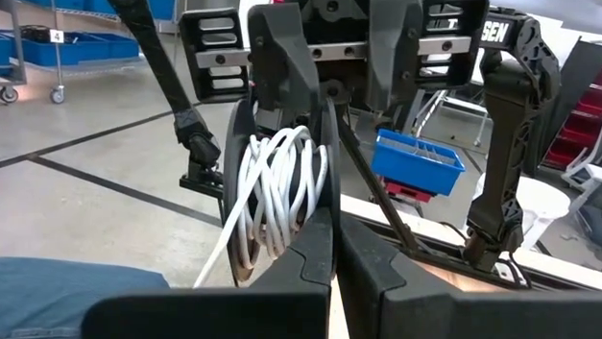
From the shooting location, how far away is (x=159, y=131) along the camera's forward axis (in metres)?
2.75

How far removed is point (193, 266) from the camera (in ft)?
4.77

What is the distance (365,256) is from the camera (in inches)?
2.76

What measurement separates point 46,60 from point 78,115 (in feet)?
2.18

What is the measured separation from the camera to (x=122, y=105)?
3097 millimetres

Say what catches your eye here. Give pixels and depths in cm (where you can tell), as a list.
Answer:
- thin white cord (282,191)
- small round dark reel (231,155): 11.2 cm

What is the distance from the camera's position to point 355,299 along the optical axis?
0.07 metres

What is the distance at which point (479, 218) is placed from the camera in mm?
569

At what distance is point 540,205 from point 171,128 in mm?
2762

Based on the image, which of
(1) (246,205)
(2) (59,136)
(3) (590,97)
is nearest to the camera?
(1) (246,205)

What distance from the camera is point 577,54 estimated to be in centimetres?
360.3

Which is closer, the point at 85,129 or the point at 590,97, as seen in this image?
the point at 85,129

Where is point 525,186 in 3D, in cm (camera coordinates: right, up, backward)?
(118.5, -9.2, -161.3)

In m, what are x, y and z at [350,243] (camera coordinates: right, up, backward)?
(0.012, -0.019, -0.078)

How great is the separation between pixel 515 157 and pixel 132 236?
5.349 ft

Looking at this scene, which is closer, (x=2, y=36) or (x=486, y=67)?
(x=486, y=67)

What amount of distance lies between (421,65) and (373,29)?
0.06 metres

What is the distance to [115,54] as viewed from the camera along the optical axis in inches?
136.78
